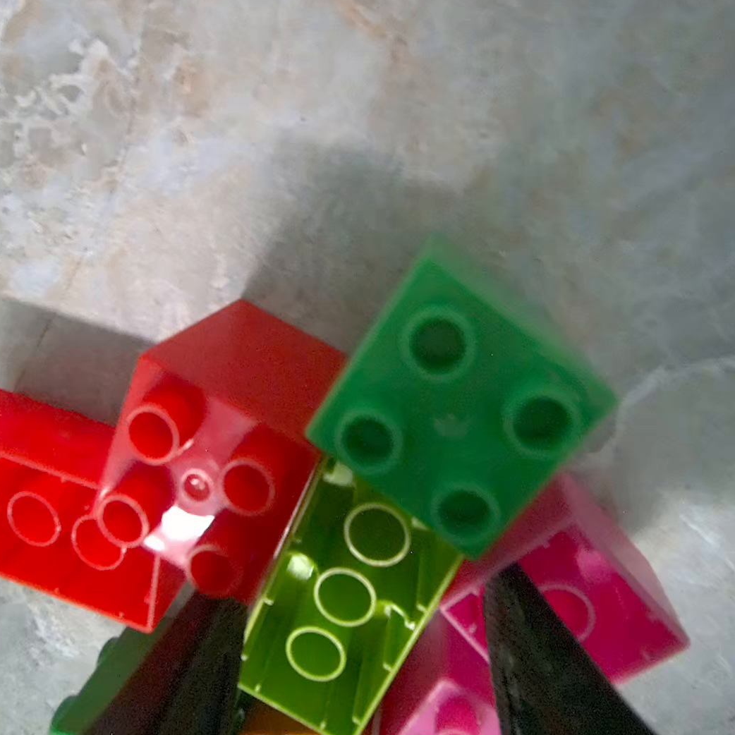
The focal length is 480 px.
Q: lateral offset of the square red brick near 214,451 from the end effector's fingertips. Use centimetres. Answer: Probably 2.5 centimetres left.
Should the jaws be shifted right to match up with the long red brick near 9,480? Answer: no
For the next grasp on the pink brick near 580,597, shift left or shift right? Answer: Pretty sure it's right.
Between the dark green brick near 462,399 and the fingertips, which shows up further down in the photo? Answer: In the photo, the fingertips appear further down.
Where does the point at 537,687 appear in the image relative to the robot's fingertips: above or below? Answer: The point at 537,687 appears below the robot's fingertips in the image.
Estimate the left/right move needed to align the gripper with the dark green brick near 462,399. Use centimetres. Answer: Maybe 1.4 centimetres right.
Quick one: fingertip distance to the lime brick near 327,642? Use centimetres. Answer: Close to 1.1 centimetres.
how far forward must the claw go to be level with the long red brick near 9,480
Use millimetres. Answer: Estimated 18 millimetres.
